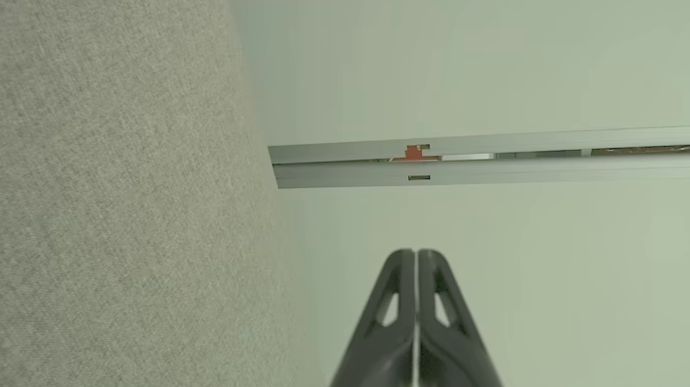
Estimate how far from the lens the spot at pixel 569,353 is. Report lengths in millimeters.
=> About 865 millimeters.
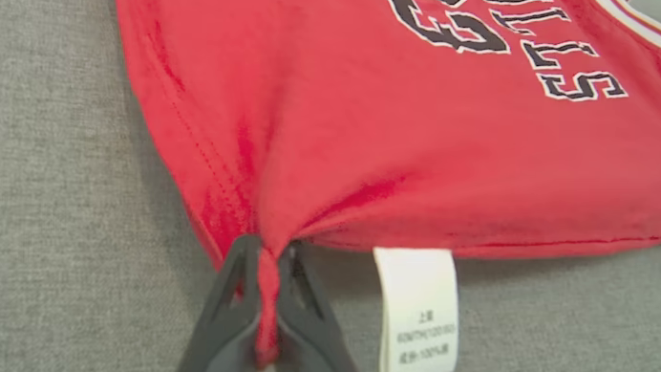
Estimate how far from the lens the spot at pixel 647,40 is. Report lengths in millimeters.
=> About 356 millimeters.
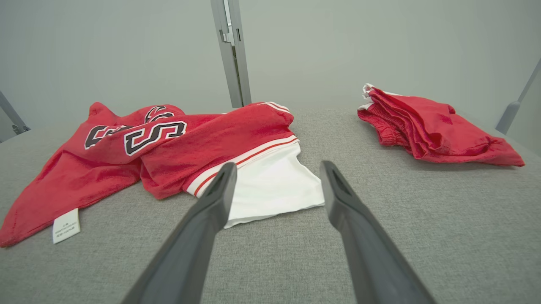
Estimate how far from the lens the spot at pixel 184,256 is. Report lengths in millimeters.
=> About 61 millimeters.
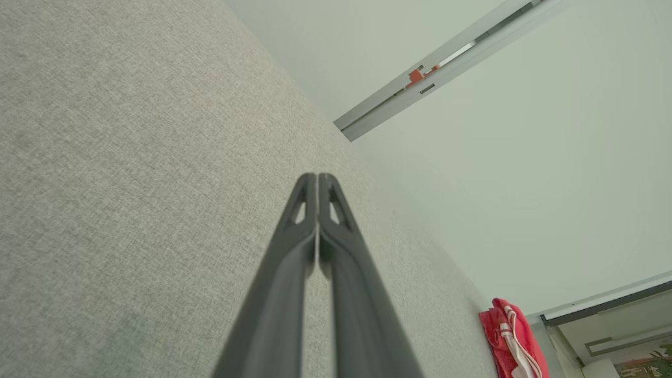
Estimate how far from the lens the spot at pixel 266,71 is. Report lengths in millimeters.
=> About 361 millimeters.
